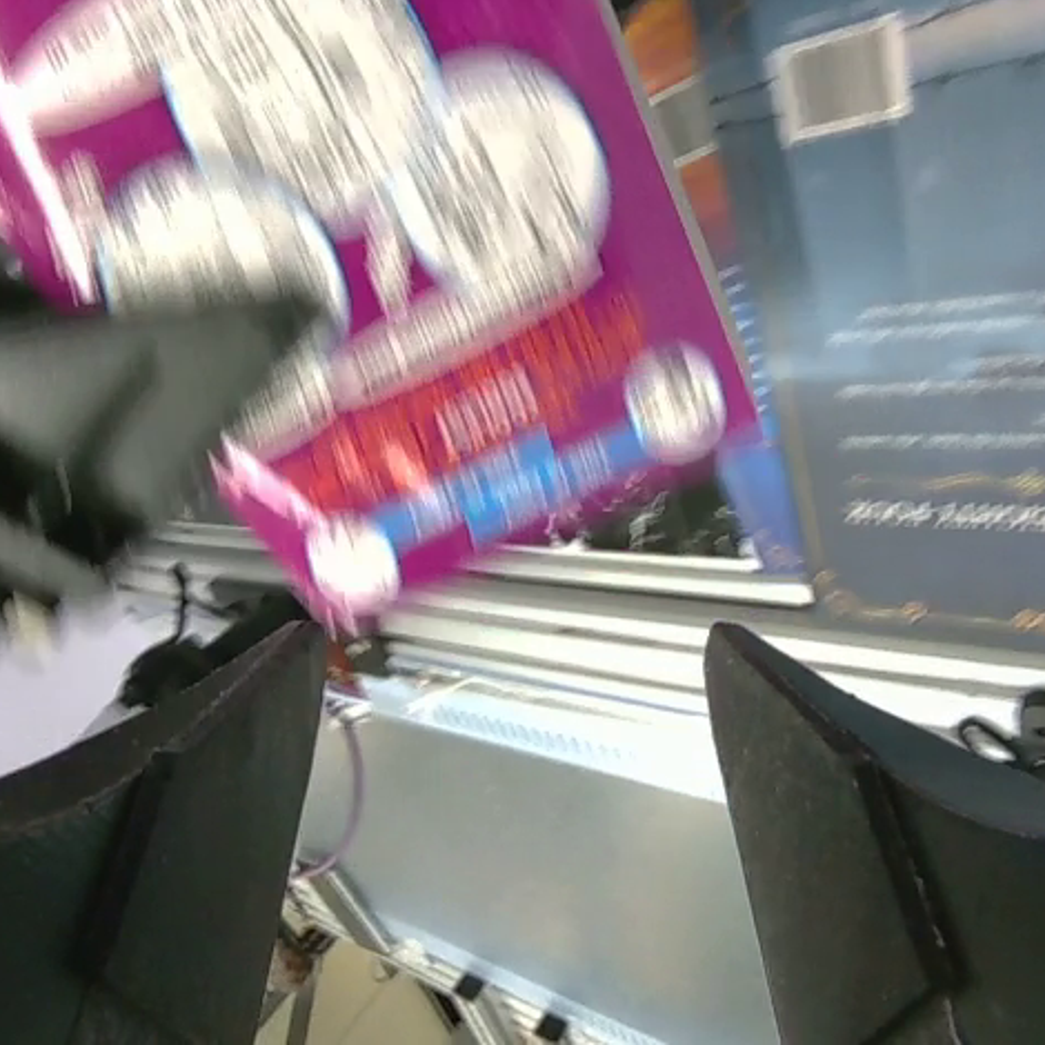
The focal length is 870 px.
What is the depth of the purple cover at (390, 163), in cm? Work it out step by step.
True size ≈ 12.6 cm
Edge pixels: (71, 304), (621, 63)
Apparent size = sqrt((621 - 71)^2 + (304 - 63)^2) = 600 px
Depth = focal length * true size / apparent size = 870 * 12.6 / 600 = 18.3 cm
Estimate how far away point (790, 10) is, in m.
0.212
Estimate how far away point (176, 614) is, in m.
0.805
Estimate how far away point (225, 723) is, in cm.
9.9
